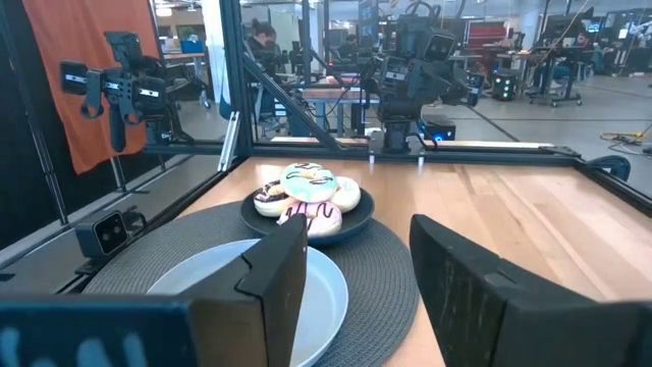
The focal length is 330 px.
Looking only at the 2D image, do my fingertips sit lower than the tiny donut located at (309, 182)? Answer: Yes.
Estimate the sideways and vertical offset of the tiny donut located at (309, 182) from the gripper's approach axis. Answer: 1.4 inches left, then 4.3 inches down.
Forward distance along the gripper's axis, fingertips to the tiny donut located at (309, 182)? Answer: 13.4 inches.
